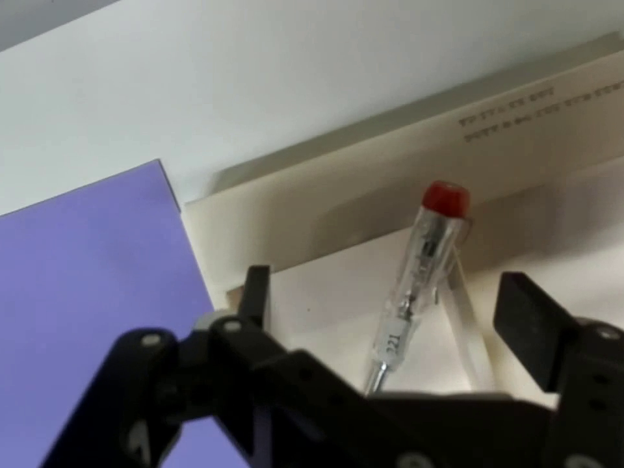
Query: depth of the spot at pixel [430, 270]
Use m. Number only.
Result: 0.168
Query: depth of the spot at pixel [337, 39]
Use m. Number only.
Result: 0.194
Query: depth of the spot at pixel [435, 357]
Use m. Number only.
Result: 0.207
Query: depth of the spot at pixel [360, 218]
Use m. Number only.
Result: 0.174
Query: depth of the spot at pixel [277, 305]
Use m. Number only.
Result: 0.205
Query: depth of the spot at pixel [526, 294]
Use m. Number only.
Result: 0.145
